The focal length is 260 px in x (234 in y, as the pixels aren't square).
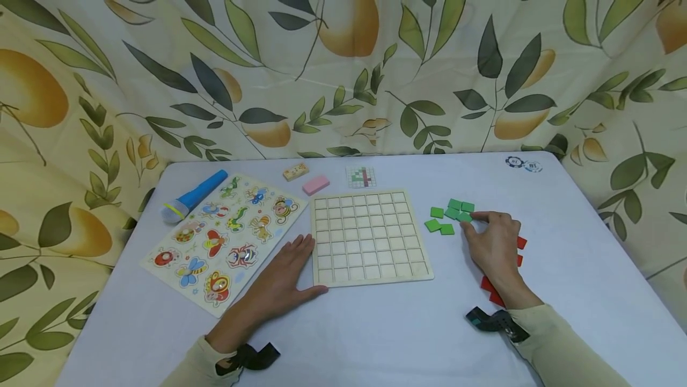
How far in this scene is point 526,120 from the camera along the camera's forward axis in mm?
566

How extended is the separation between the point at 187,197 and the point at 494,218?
0.638m

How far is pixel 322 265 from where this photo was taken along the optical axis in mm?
498

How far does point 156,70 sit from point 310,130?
30.3 cm

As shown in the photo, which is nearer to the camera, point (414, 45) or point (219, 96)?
point (414, 45)

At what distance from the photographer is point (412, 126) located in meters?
0.579

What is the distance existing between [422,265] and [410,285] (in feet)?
0.167

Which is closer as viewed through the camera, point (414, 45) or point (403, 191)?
point (414, 45)

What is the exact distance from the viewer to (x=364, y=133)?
23.42 inches

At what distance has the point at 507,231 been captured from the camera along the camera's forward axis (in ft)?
1.479

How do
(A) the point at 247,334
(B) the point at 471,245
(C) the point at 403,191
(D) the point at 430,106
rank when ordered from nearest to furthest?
(A) the point at 247,334, (B) the point at 471,245, (D) the point at 430,106, (C) the point at 403,191

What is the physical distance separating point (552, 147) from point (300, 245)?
0.686m

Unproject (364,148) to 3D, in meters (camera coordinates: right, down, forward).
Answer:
(0.080, -0.126, 0.643)

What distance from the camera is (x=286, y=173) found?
2.059 feet

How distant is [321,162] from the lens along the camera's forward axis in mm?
659

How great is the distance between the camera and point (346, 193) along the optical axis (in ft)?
1.954

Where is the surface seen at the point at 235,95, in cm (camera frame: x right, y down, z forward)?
(-19.0, -21.4, 50.2)

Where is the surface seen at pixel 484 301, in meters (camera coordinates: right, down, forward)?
(0.261, 0.204, 0.441)

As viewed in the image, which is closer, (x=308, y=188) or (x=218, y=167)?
(x=308, y=188)

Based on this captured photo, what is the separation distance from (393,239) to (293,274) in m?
0.213

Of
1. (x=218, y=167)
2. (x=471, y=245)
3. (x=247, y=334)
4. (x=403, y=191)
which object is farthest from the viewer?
(x=218, y=167)

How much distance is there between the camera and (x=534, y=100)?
0.522m

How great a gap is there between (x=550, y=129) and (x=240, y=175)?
76.1 centimetres
